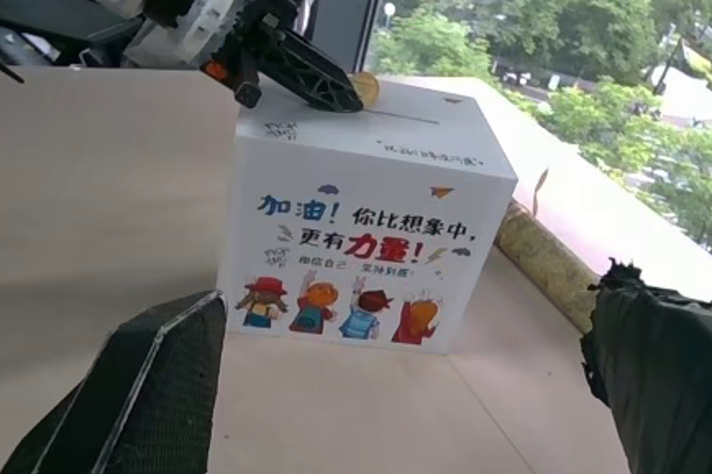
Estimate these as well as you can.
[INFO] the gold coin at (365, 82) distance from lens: 17.2 in
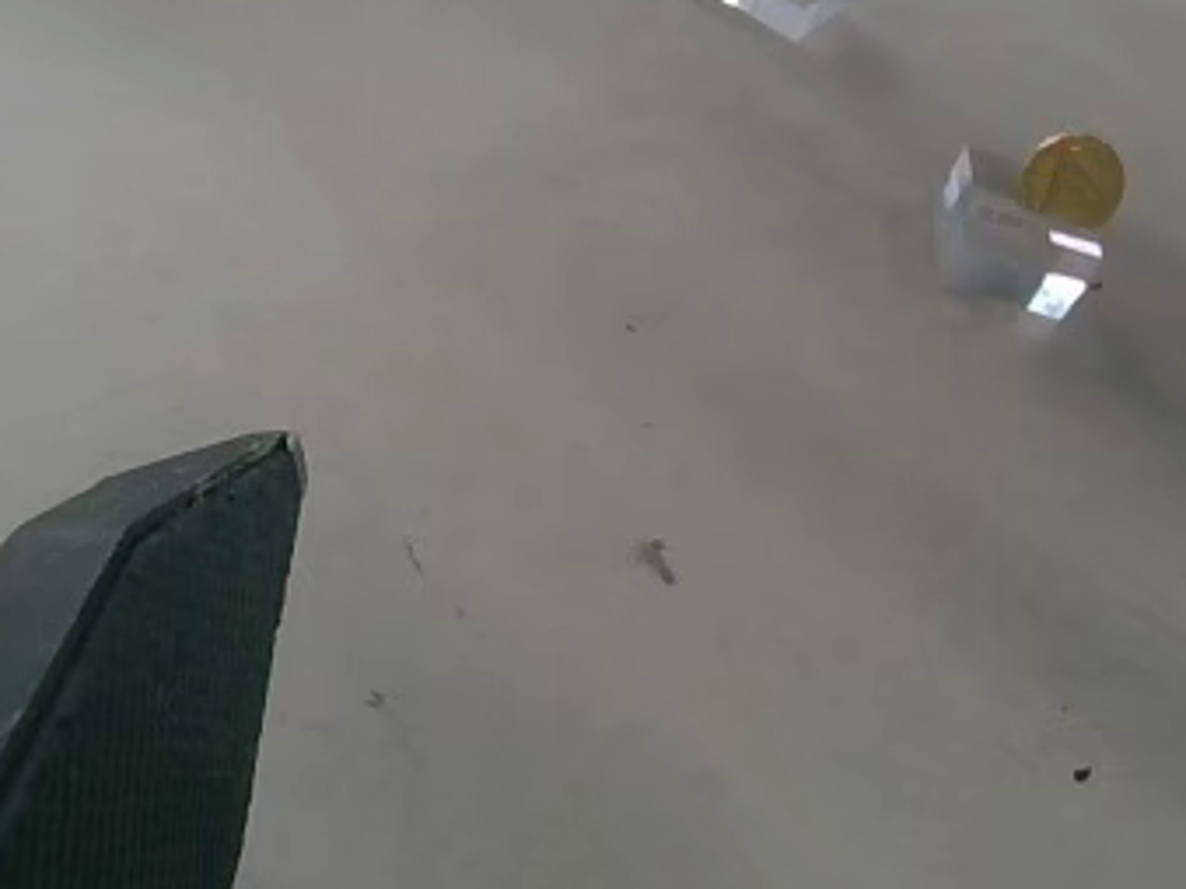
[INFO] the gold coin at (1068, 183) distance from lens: 11.2 in
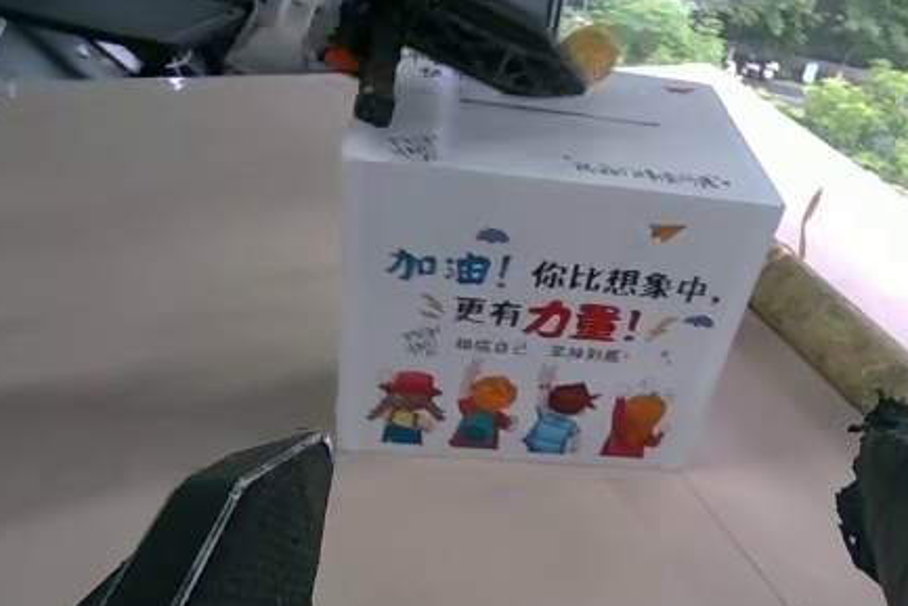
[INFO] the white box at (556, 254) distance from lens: 13.0 in
